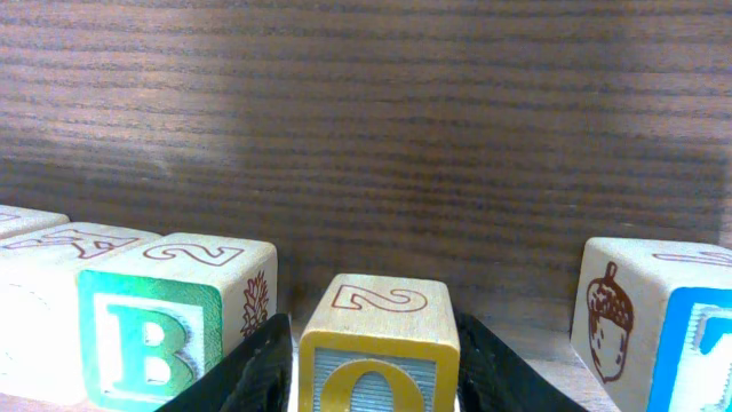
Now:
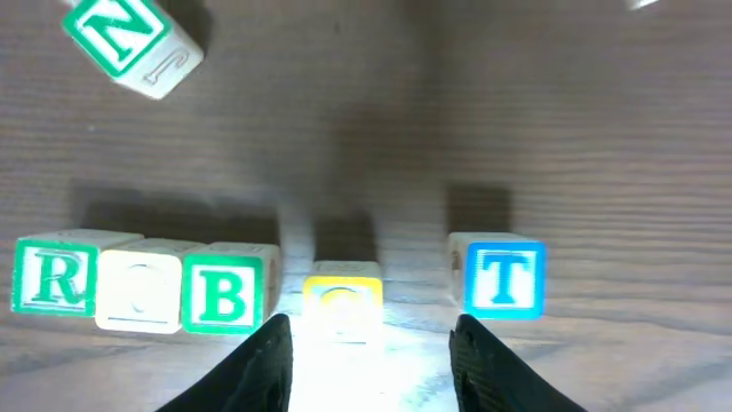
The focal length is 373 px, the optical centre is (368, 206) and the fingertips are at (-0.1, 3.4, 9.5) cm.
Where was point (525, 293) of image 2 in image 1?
out of view
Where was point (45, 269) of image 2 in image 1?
out of view
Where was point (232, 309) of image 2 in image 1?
[169, 375]
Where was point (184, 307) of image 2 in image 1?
[87, 364]
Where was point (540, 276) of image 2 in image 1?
out of view
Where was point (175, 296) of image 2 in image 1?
[74, 342]
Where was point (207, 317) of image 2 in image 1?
[127, 385]
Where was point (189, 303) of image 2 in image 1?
[94, 359]
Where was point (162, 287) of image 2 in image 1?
[48, 326]
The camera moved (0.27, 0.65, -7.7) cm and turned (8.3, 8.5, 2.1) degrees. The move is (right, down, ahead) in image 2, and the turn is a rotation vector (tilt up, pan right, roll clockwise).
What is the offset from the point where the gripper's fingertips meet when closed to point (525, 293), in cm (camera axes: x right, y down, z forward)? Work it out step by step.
In image 1: out of view, so can't triangulate
Estimated depth ≈ 14.2 cm
Right of the camera = (x - centre x) * depth / focal length = (525 - 368) * 14.2 / 373 = 6.0 cm
Down from the camera = (y - centre y) * depth / focal length = (293 - 206) * 14.2 / 373 = 3.3 cm
From the fingertips = (right, down, depth) - fingertips = (6.0, 3.3, 14.2) - (-0.1, 3.4, 9.5) = (6.1, -0.1, 4.7) cm
Between the fingers? no
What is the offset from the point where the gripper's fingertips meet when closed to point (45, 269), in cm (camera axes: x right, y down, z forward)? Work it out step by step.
In image 1: out of view, so can't triangulate
Estimated depth ≈ 13.3 cm
Right of the camera ≈ -11.7 cm
Down from the camera ≈ 2.3 cm
From the fingertips = (right, down, depth) - fingertips = (-11.7, 2.3, 13.3) - (-0.1, 3.4, 9.5) = (-11.6, -1.1, 3.8) cm
Between the fingers? no
